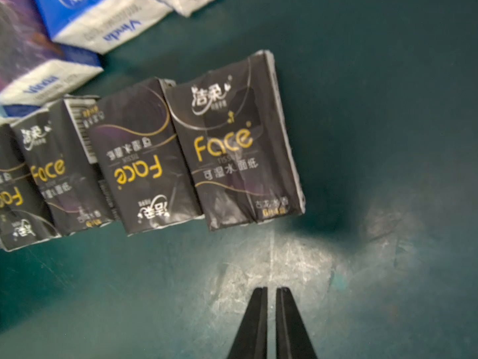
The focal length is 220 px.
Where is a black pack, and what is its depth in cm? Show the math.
Location: (227, 113)
Endpoints: (184, 153), (285, 131)
Size in pixels = sqrt((285 - 184)^2 + (153 - 131)^2) = 103 px
Real size: about 4.5 cm
Distance = focal length * real size / size in pixels = 220 * 4.5 / 103 = 9.6 cm
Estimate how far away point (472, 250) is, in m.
0.102
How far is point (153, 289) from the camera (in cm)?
14.9
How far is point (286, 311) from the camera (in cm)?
8.2
